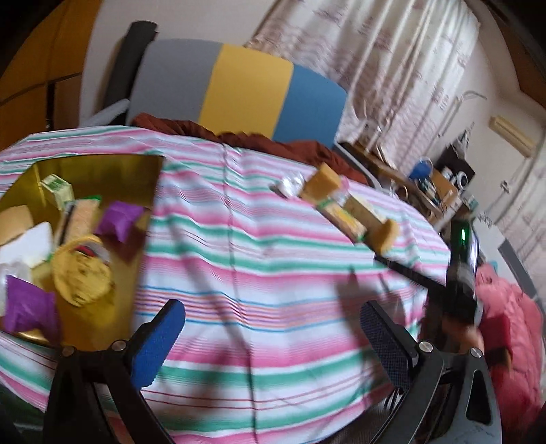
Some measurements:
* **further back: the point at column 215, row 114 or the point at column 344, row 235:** point at column 215, row 114
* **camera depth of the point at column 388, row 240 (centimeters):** 36
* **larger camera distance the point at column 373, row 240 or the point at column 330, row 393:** point at column 373, row 240
